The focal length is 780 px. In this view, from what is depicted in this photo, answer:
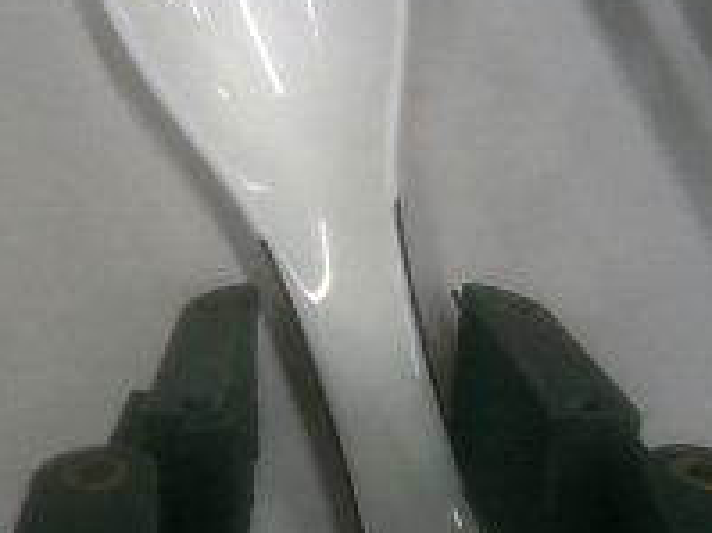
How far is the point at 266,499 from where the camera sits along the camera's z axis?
10.8cm

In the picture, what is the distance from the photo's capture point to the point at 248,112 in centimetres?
9.2

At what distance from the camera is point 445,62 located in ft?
0.39

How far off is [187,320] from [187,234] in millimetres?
29

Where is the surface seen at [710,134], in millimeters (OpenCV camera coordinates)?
(53, -20, 122)

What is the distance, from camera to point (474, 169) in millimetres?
118

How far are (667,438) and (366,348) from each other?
0.175 ft

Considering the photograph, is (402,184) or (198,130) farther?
(402,184)

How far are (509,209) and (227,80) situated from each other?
47 millimetres

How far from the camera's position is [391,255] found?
0.09 m

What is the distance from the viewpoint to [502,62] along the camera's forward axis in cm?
12.0

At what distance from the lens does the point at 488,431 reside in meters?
0.08

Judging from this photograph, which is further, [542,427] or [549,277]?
[549,277]

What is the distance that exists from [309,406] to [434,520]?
0.096ft

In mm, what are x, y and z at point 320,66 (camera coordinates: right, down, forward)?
(-4, -24, 94)

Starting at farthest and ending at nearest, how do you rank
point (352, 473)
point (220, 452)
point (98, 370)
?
point (98, 370) > point (352, 473) > point (220, 452)

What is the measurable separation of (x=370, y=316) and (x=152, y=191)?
1.65 inches

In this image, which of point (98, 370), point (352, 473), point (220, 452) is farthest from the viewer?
point (98, 370)

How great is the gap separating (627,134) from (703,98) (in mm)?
13

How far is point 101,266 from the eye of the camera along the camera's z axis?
0.360 ft

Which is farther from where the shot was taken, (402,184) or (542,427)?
(402,184)

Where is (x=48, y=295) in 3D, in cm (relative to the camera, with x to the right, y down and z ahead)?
(-4.4, 0.4, 10.9)

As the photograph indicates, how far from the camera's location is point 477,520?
87mm
